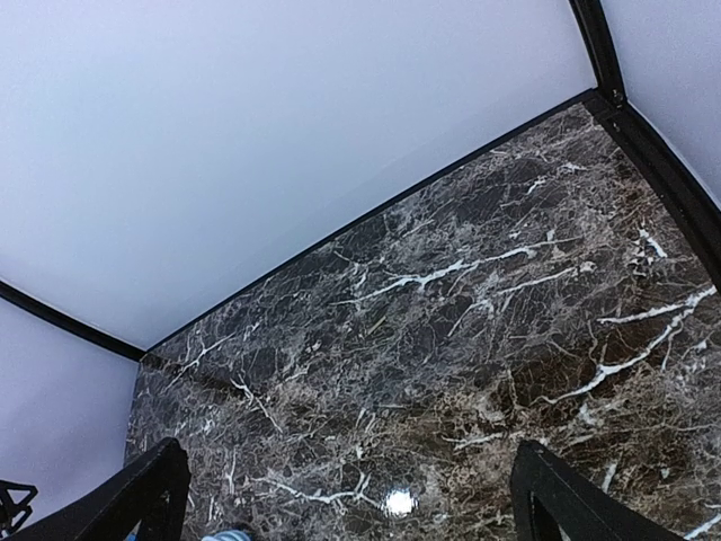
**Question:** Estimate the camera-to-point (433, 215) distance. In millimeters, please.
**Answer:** 485

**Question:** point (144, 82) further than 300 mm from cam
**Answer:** Yep

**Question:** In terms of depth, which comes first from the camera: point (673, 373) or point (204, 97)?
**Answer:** point (673, 373)

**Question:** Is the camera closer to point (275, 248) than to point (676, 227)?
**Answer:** Nope

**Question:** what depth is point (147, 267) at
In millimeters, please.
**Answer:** 683

